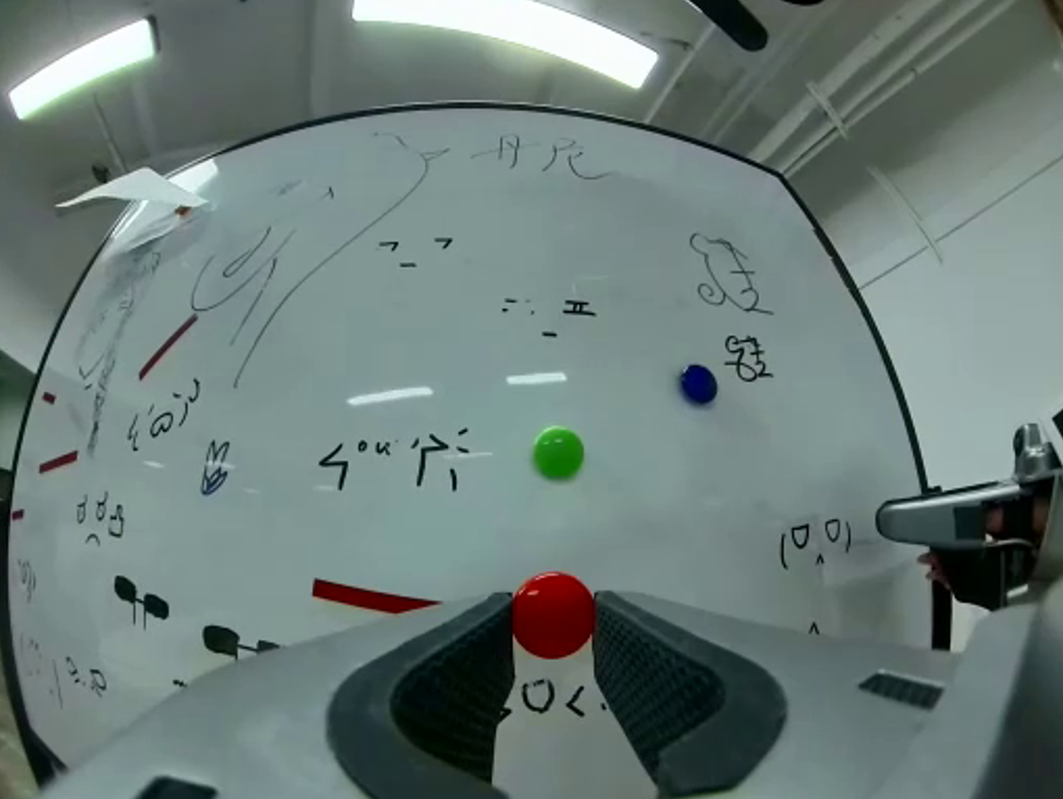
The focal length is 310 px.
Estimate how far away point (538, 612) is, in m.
0.109
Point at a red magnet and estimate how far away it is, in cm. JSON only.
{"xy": [553, 610], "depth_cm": 10.9}
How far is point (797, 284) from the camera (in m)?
0.282
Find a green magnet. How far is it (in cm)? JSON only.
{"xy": [557, 451], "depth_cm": 17.9}
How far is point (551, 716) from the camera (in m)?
0.143
